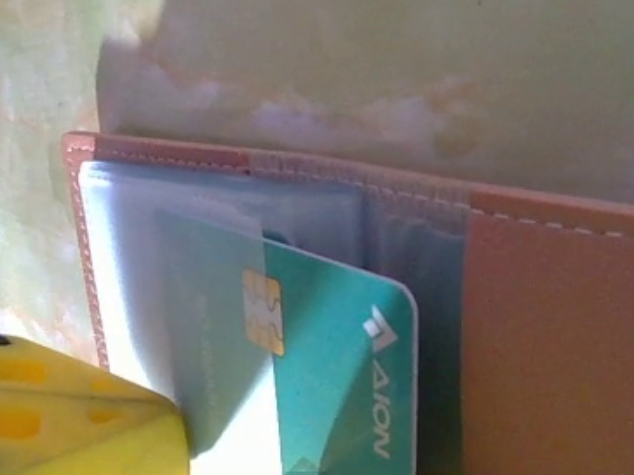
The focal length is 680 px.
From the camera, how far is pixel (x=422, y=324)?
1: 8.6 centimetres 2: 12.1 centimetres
1: 8.6 centimetres
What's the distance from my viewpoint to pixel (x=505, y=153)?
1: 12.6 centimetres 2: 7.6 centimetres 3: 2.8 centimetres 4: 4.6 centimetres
2: 7.6 centimetres
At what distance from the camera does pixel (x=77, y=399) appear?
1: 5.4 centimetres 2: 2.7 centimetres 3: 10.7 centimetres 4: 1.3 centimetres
3: 10.7 centimetres
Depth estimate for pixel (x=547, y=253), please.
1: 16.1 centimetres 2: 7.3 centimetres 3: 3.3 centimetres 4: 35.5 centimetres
2: 7.3 centimetres
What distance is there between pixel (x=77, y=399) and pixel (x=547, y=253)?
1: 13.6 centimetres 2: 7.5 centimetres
2: 7.5 centimetres
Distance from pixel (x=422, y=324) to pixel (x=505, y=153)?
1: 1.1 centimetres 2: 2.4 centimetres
2: 2.4 centimetres
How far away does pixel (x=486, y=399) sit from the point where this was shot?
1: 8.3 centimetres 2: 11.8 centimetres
1: 8.3 centimetres
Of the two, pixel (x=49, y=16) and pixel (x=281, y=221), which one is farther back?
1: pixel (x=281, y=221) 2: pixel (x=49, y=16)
2: pixel (x=49, y=16)
